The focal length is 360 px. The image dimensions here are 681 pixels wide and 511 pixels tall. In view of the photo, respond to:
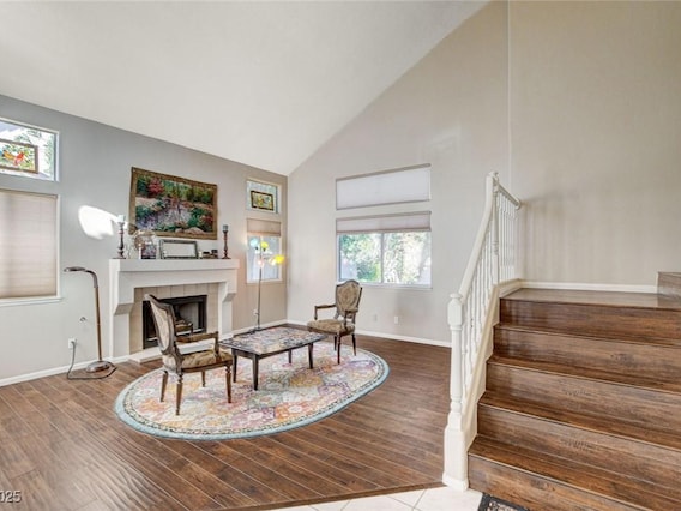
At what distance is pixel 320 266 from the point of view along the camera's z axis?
6.82 metres

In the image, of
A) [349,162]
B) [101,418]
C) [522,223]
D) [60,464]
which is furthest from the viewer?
[349,162]

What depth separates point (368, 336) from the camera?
611cm

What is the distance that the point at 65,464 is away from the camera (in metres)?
2.56

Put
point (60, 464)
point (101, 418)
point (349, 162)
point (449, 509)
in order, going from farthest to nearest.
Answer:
1. point (349, 162)
2. point (101, 418)
3. point (60, 464)
4. point (449, 509)

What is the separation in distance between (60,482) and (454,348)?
2.76m

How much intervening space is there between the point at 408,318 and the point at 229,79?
4285mm

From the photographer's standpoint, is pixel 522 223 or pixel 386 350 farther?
pixel 386 350

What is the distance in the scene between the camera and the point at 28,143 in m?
4.13

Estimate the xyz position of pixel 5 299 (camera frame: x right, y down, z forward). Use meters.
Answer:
(-3.66, 0.48, 3.92)

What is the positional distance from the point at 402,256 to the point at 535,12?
11.6 ft

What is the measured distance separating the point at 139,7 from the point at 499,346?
4.56 metres

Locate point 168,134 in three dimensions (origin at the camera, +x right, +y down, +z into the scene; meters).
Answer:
(-2.50, -1.75, 5.24)

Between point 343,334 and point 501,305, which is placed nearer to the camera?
point 501,305

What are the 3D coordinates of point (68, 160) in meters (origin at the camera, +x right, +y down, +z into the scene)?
(-3.31, -1.16, 4.38)

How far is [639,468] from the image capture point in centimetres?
205

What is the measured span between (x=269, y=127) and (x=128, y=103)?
6.59ft

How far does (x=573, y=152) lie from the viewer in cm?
397

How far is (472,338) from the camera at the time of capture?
260cm

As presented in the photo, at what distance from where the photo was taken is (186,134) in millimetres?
5352

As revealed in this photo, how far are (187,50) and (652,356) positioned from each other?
16.8ft

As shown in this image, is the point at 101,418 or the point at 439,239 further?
the point at 439,239

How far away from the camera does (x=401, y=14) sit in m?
4.70
